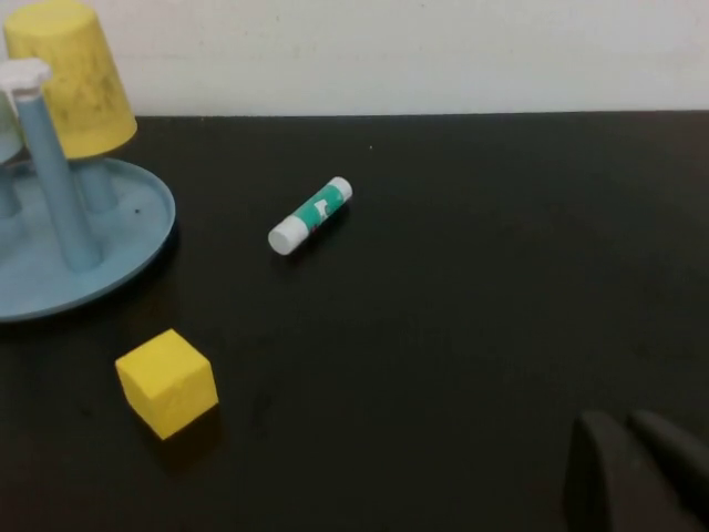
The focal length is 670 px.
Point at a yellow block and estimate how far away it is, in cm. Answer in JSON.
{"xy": [166, 377], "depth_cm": 33.1}
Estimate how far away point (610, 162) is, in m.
0.553
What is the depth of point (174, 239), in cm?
47.0
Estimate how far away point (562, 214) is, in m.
0.496
